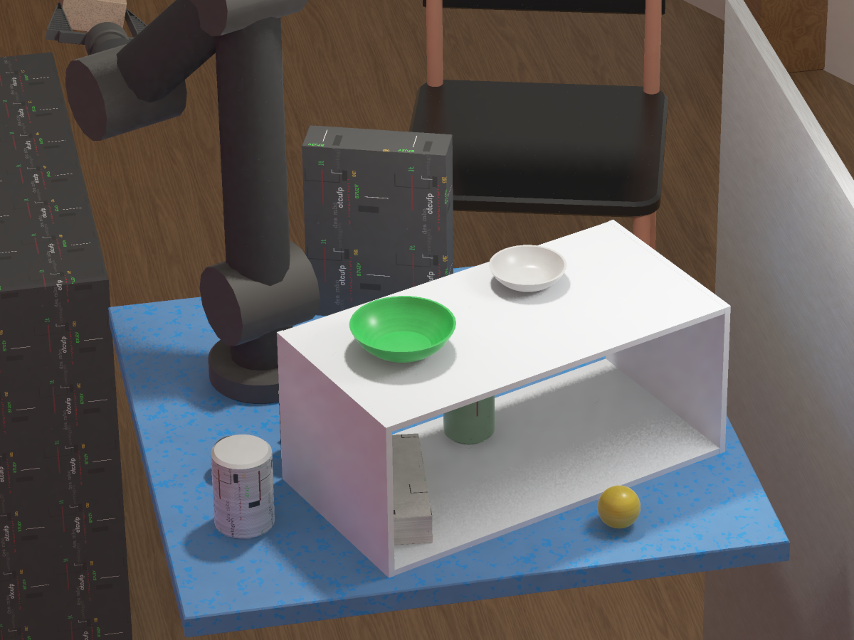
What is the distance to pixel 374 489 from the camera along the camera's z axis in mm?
4353

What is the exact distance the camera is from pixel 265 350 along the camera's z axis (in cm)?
470.9

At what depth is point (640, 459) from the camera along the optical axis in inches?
180.58

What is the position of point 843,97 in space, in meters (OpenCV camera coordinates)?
(0.836, -0.448, 7.336)

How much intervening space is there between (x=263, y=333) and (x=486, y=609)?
1303mm

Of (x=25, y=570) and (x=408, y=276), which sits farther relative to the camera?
(x=25, y=570)

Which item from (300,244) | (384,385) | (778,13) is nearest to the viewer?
(384,385)

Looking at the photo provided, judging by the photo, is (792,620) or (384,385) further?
(792,620)

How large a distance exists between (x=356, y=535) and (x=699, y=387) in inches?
19.47

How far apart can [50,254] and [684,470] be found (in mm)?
1208

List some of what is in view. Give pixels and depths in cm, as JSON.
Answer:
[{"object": "bowl", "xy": [402, 328], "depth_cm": 445.4}]

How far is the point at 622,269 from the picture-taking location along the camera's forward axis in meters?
4.580

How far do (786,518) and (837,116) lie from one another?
8.201ft

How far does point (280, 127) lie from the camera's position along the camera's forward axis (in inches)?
179.65

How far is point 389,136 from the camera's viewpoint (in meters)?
4.789

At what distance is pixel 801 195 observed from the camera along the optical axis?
4.622 metres

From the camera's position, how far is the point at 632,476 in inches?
179.31

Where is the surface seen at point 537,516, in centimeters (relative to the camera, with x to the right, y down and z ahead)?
(13.6, 24.1, 448.3)
